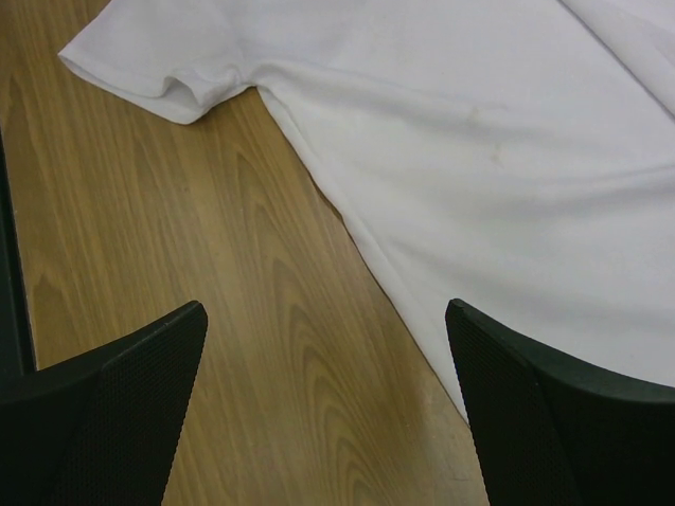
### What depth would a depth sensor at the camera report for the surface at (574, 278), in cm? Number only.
27

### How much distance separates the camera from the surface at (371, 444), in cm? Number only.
26

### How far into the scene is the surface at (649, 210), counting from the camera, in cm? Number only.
28

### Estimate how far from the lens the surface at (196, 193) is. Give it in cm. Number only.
32

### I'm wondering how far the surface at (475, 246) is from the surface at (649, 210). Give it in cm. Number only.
12

